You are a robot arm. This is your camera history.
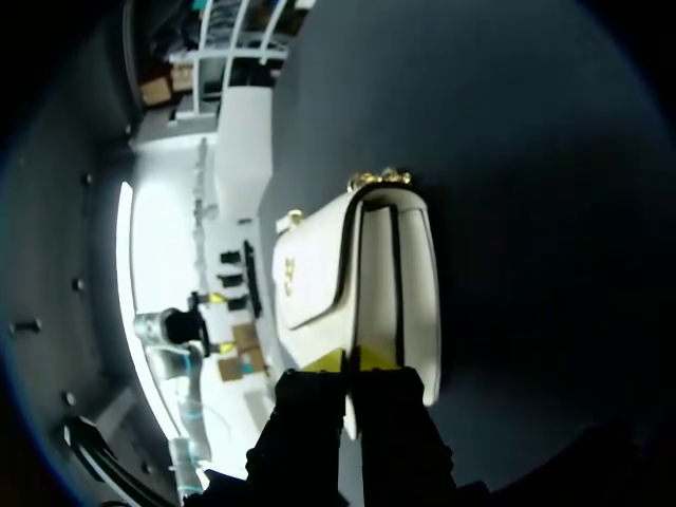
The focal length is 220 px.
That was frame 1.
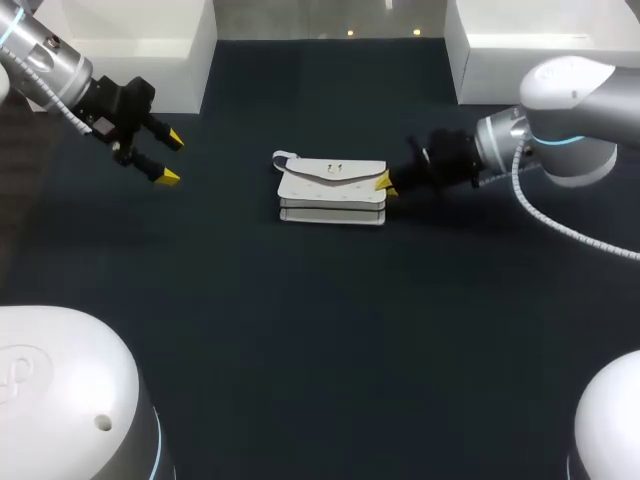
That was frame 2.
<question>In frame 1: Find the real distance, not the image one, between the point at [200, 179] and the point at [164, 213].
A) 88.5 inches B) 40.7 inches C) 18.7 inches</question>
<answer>B</answer>
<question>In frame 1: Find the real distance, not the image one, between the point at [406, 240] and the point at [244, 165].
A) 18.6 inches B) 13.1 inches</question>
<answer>A</answer>
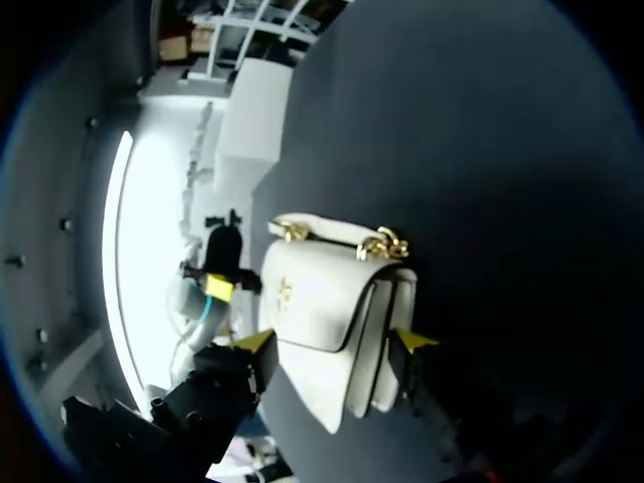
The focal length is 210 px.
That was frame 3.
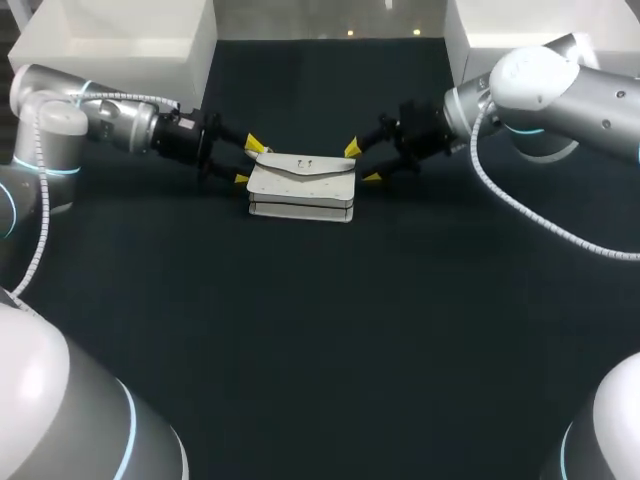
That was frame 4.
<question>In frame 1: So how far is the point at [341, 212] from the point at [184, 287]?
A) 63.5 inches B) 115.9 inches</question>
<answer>B</answer>
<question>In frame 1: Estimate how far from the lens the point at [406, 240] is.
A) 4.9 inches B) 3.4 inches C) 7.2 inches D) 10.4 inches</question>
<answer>A</answer>
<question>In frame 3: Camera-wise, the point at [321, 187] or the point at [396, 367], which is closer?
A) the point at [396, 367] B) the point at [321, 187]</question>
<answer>A</answer>
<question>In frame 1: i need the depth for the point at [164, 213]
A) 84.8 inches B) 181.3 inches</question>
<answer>A</answer>
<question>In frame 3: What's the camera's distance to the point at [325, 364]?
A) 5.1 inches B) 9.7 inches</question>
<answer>A</answer>
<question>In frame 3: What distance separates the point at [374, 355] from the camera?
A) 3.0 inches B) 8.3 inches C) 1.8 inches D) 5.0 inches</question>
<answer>D</answer>
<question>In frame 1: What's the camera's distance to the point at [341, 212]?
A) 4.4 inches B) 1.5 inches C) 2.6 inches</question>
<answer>A</answer>
